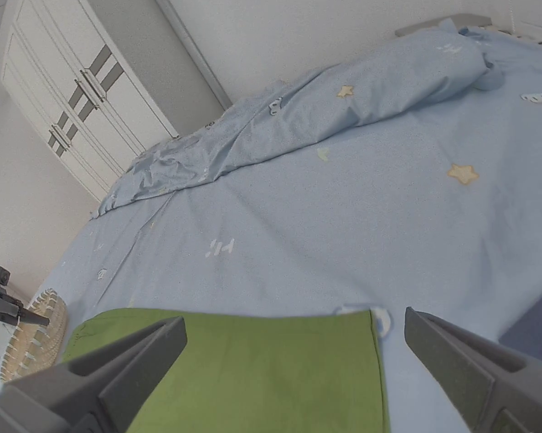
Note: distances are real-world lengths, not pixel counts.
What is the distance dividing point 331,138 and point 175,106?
3.753 ft

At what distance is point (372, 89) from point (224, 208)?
1.121ft

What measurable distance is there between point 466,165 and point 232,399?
13.38 inches

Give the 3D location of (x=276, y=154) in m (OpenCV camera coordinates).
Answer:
(0.009, -0.124, 0.462)

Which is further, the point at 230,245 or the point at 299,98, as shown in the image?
the point at 299,98

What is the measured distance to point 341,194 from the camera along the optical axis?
29.2cm

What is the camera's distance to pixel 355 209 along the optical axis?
0.860 ft

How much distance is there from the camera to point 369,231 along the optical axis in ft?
0.762

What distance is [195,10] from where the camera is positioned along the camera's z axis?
1.106 metres

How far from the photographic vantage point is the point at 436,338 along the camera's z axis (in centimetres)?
6.3

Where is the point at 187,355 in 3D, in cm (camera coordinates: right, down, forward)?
(-9.3, 15.3, 23.4)

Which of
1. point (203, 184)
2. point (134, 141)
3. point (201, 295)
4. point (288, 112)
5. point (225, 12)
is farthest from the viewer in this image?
point (134, 141)

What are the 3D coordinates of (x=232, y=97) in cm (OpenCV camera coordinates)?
(-27.7, -81.7, 150.4)

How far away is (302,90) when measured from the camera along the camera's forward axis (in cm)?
49.7

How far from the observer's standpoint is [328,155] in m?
0.375

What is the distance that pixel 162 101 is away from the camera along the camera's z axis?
113.9cm

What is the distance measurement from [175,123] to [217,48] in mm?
581

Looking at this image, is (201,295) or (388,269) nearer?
(388,269)

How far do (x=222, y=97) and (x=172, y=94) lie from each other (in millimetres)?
402

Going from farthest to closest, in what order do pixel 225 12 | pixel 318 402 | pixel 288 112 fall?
pixel 225 12, pixel 288 112, pixel 318 402

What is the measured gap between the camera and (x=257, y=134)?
494mm

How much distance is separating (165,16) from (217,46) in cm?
42.2
